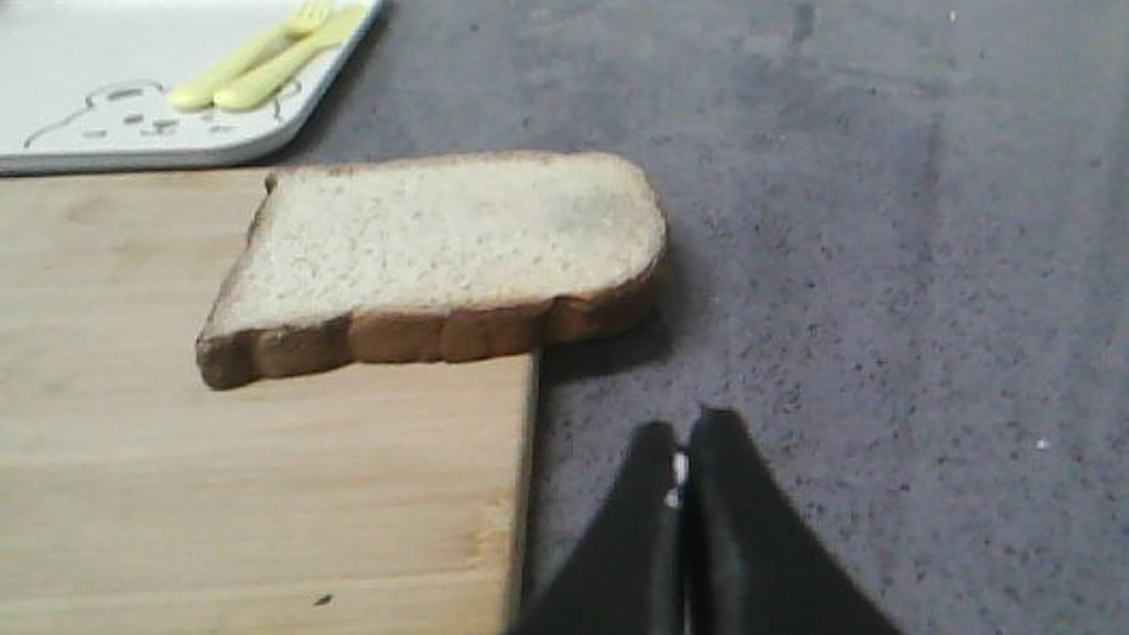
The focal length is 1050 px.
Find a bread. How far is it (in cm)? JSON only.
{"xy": [509, 253], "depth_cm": 33.8}
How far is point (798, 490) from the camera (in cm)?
28.9
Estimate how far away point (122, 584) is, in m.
0.24
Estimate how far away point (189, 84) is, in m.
0.54
